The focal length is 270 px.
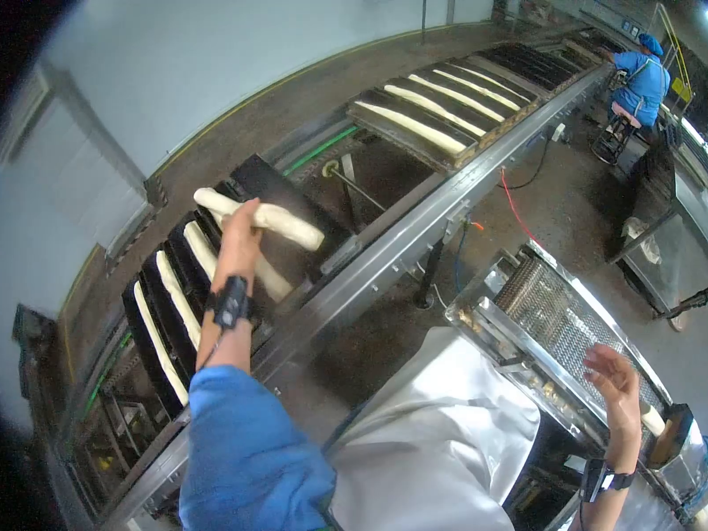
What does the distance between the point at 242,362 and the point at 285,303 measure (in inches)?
5.90

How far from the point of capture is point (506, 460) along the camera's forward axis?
1.339ft

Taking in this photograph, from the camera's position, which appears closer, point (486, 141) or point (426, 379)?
point (426, 379)

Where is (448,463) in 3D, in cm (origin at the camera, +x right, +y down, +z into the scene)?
(10.2, 23.1, 24.1)

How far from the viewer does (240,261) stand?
377 mm

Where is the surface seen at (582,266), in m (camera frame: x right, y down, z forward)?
(1.402, -0.008, 1.249)

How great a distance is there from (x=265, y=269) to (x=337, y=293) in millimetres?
144

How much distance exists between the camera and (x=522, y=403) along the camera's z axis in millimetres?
565

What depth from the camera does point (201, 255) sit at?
53.0 cm

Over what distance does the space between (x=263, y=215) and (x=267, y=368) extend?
286 millimetres

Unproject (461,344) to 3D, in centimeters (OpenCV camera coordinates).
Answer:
(26.0, 19.4, 60.9)

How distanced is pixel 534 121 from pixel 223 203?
0.91 metres

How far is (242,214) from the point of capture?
1.331 ft

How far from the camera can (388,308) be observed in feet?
4.31

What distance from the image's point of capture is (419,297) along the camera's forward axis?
49.52 inches

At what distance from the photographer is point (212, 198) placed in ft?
1.74

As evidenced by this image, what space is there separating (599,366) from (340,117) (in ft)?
2.73

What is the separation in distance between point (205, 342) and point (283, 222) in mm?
260

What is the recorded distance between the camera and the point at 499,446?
43.9cm
